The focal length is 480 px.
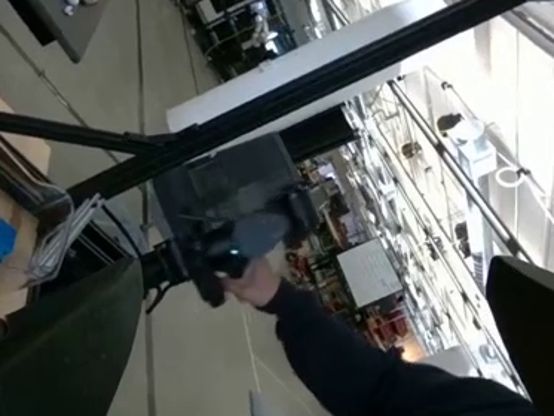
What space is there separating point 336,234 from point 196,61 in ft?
7.991

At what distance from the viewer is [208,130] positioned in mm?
713

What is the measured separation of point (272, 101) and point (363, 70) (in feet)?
0.455

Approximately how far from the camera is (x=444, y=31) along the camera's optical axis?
0.677 metres

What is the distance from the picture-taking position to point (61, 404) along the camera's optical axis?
0.076m

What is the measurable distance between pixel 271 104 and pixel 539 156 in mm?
4041

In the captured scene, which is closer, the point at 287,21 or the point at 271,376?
the point at 271,376

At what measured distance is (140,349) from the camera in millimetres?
2524

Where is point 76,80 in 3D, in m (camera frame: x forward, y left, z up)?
(3.064, 1.293, 0.820)

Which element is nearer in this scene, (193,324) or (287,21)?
(193,324)

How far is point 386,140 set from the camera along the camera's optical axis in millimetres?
5072

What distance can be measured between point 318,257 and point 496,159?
6.669 feet

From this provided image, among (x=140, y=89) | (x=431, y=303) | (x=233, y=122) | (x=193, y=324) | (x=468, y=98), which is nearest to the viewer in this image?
(x=233, y=122)

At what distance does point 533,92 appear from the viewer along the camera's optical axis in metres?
3.769

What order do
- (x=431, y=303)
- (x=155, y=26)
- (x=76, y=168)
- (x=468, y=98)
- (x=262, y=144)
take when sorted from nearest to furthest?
(x=76, y=168), (x=262, y=144), (x=468, y=98), (x=431, y=303), (x=155, y=26)

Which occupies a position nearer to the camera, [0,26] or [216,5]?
[0,26]

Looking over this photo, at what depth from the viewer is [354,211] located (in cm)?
510.1

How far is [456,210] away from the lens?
492.7cm

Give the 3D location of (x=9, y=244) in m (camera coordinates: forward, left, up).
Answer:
(0.623, 0.348, -0.047)

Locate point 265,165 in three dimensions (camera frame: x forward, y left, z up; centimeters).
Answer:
(284.4, 7.0, 25.2)

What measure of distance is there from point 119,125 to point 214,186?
1.038 meters

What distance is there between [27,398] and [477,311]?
5.330 meters

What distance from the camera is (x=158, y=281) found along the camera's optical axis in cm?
92.8
